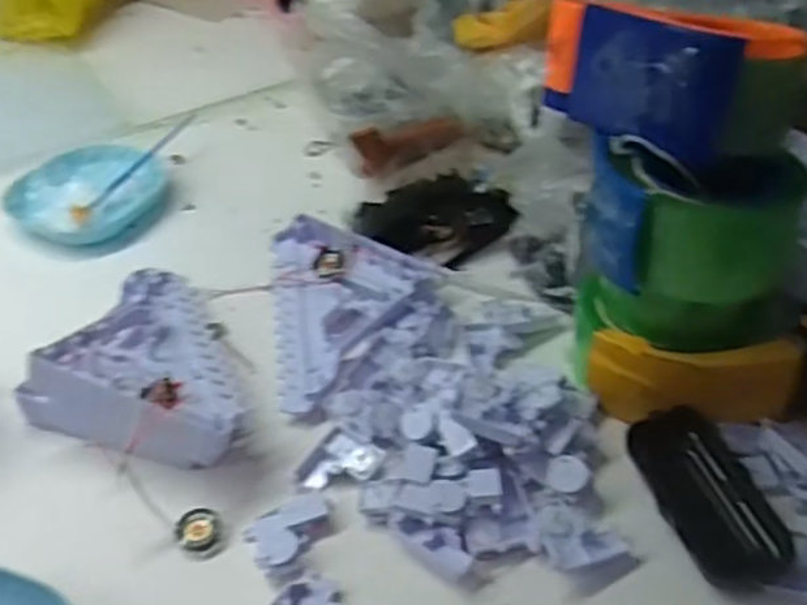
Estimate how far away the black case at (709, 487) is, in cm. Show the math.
Endpoints: (653, 413), (769, 582)
Actual span ≈ 11.8 cm
Apparent span = √((769 - 653)² + (582 - 413)²) = 205 px
Focal length ≈ 820 px
Depth = focal length · actual span / apparent span = 820 · 11.8 / 205 = 47.2 cm
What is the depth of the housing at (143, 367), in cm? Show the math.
Endpoints: (15, 396), (241, 396)
Actual span ≈ 14.9 cm
Apparent span = 241 - 15 = 226 px
Depth = focal length · actual span / apparent span = 820 · 14.9 / 226 = 54.1 cm
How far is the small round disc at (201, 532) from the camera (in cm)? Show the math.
Endpoints: (198, 507), (198, 557)
Actual span ≈ 2.9 cm
Apparent span = 557 - 507 = 50 px
Depth = focal length · actual span / apparent span = 820 · 2.9 / 50 = 47.6 cm
